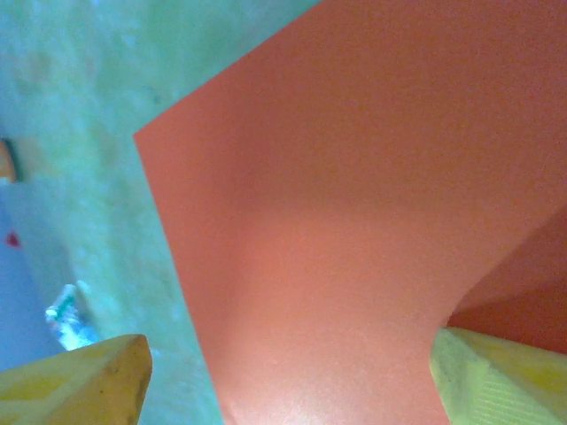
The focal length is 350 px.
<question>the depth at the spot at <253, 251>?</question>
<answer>13.7 cm.</answer>
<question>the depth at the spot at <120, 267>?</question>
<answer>24.3 cm.</answer>
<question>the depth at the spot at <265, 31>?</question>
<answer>10.5 cm.</answer>
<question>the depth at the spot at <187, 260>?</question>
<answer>17.5 cm.</answer>
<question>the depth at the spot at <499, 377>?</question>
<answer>6.6 cm.</answer>
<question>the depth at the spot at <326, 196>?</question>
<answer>10.6 cm.</answer>
